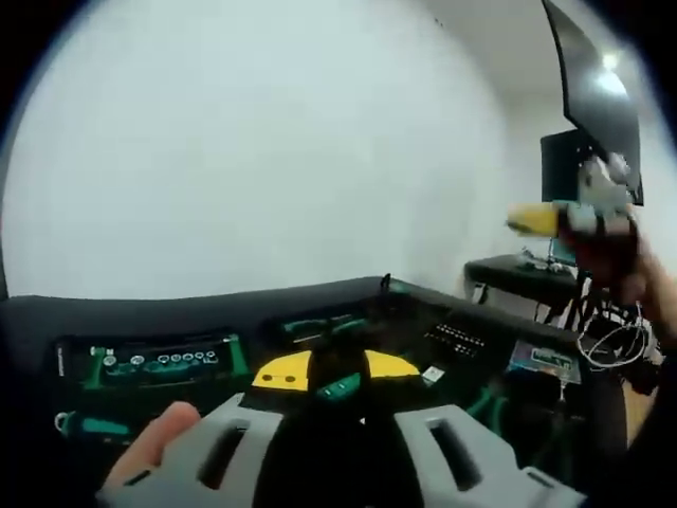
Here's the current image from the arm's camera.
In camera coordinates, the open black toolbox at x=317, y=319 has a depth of thirty centimetres.
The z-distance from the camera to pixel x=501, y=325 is twenty-seven centimetres.
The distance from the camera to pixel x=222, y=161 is thirty-eight centimetres.
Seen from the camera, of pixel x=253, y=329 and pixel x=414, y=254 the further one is pixel x=414, y=254.
